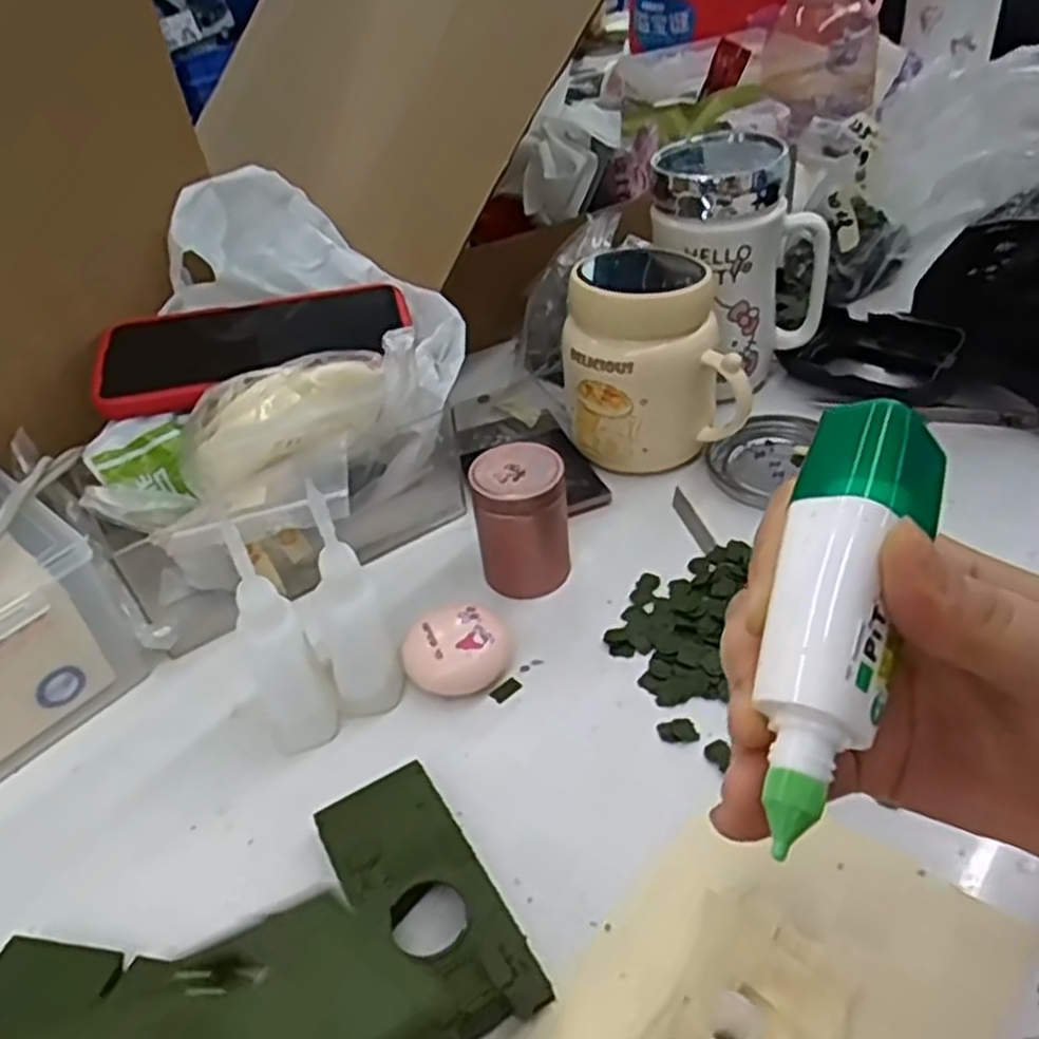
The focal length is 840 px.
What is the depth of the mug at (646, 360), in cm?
47.7
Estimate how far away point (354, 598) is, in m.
0.332
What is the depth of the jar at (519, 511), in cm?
41.6
